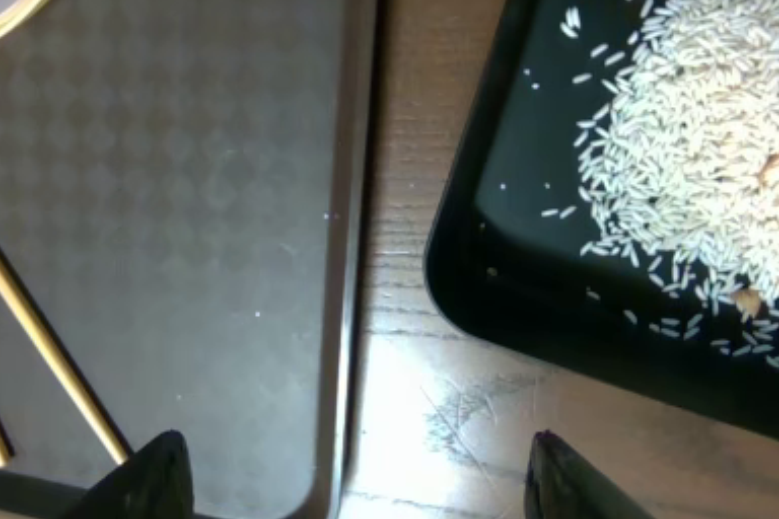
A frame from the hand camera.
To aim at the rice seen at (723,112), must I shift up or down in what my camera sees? Up.
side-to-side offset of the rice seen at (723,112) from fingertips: 12.2 centimeters to the right.
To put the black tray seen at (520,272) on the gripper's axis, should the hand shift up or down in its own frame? Down.
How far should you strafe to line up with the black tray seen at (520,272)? 6.3 centimeters to the right.
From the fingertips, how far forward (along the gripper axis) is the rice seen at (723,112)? About 14.4 centimeters.
